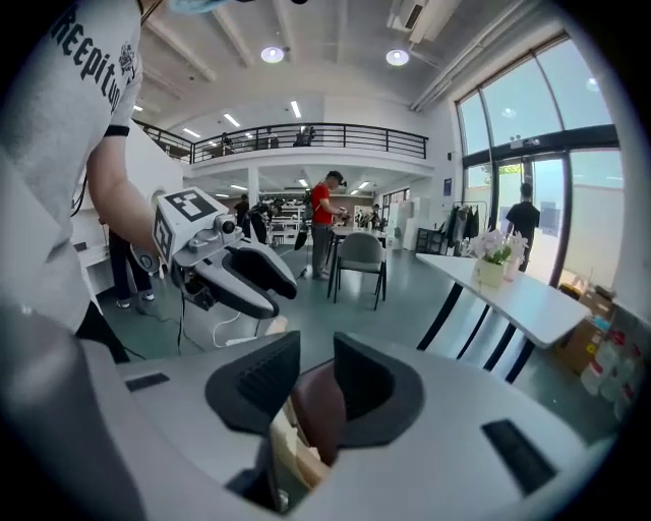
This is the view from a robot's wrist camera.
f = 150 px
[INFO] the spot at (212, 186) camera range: 4.35 m
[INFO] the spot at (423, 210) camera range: 4.08 m
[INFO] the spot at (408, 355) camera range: 0.06 m
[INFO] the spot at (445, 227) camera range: 3.27 m
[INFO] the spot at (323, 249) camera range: 1.97 m
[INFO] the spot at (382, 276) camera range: 1.64 m
